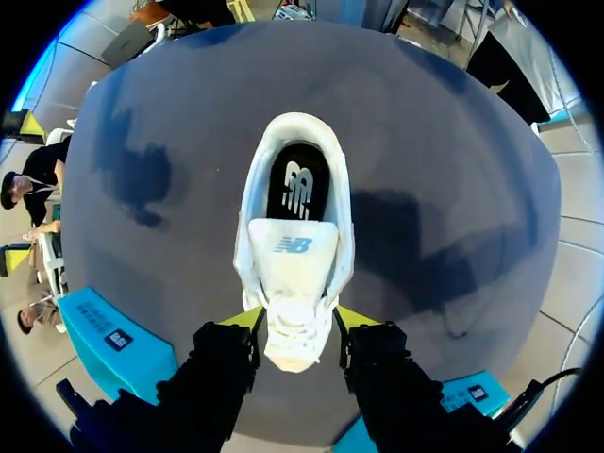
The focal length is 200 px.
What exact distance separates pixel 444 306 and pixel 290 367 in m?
0.25

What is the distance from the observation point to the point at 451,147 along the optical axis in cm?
21.5

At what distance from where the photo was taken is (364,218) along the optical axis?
0.24m

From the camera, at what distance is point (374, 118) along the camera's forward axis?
0.727 feet

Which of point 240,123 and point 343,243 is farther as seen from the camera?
point 240,123

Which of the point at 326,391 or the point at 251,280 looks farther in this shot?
the point at 326,391

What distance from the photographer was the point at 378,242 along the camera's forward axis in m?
0.24

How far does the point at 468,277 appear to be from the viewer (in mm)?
233

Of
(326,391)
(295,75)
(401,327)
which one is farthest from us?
(326,391)

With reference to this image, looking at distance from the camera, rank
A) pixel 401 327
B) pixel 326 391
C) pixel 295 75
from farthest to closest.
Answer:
1. pixel 326 391
2. pixel 401 327
3. pixel 295 75

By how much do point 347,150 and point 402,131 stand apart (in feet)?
0.28

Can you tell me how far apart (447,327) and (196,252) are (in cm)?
42.3

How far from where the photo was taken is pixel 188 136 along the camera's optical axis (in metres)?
0.24

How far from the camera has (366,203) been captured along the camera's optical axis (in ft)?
0.77

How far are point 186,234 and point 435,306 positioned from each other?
0.39 meters

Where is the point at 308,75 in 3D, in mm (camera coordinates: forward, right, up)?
(220, 11, 219)

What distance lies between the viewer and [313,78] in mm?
220

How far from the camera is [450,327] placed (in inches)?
9.56

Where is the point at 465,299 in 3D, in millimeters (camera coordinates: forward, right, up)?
(236, 279, -116)

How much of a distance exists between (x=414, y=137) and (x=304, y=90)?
0.16 metres

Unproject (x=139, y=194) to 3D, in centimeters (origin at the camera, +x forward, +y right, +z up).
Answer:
(25.8, -27.9, 6.2)

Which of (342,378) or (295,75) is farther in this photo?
(342,378)

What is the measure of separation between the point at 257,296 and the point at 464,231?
0.976 feet
